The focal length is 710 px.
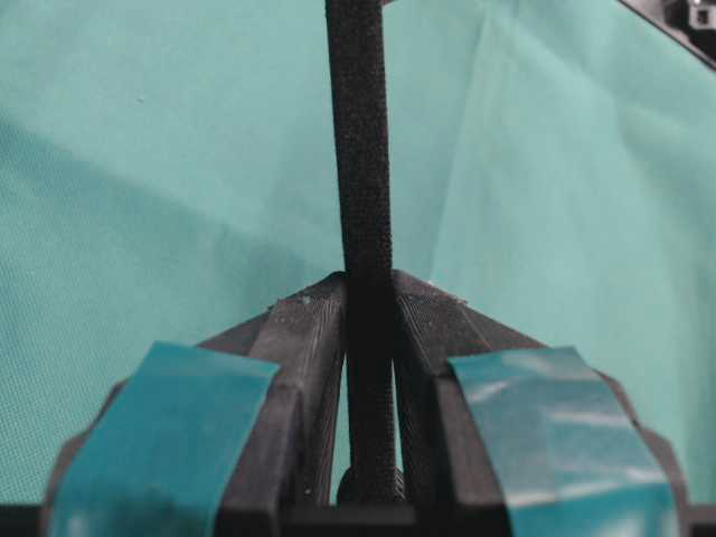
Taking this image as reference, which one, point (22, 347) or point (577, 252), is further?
point (577, 252)

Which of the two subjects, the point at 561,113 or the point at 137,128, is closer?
the point at 137,128

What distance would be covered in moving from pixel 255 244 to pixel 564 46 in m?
0.326

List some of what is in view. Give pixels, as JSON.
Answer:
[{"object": "strip", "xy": [361, 223]}]

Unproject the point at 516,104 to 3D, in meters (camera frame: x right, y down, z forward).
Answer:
(0.112, -0.105, 0.467)

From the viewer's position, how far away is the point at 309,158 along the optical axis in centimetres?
35.7

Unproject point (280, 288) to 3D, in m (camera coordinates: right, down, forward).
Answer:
(-0.029, 0.011, 0.315)

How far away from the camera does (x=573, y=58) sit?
0.521 meters

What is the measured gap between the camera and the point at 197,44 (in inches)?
14.02

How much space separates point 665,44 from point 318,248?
1.401ft

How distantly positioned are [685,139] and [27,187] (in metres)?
0.482

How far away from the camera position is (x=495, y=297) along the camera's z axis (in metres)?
0.375

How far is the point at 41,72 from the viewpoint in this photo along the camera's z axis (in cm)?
30.4

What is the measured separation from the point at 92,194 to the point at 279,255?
84 mm

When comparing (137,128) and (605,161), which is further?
(605,161)

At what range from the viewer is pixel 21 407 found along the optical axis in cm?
24.5

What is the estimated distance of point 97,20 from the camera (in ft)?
1.094

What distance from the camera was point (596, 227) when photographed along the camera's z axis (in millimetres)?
448
